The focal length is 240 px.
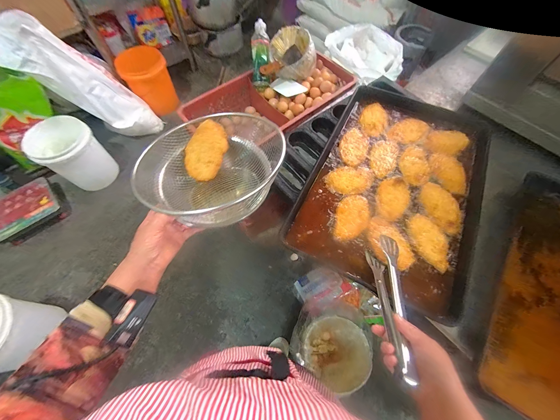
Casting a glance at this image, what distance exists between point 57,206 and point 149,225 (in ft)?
4.95

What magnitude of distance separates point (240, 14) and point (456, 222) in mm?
2079

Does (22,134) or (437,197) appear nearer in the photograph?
(437,197)

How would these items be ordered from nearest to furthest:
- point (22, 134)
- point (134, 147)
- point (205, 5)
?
point (22, 134) < point (205, 5) < point (134, 147)

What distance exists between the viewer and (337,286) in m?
1.20

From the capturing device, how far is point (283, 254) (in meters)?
1.34

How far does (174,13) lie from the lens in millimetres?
1872

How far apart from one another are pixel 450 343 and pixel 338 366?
22.95 inches

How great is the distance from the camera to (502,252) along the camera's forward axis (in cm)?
60.1

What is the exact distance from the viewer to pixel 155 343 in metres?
1.17

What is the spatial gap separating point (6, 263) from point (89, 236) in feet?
1.45

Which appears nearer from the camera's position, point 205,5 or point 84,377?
point 84,377

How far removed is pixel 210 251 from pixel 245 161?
1003 millimetres

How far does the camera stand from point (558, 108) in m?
0.69

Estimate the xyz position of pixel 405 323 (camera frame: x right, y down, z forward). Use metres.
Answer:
(0.191, 0.174, 0.361)

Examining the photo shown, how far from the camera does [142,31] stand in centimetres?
191.6

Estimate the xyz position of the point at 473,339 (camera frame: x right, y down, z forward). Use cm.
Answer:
(44.1, 29.6, 53.8)

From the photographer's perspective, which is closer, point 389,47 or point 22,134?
point 389,47

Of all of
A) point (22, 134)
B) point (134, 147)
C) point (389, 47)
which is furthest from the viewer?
point (134, 147)

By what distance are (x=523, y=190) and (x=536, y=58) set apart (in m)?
0.38

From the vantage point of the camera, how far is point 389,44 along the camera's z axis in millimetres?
1069

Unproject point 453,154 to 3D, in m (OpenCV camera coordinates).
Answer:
(0.491, -0.155, 0.666)

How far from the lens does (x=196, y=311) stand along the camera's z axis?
124.4 cm
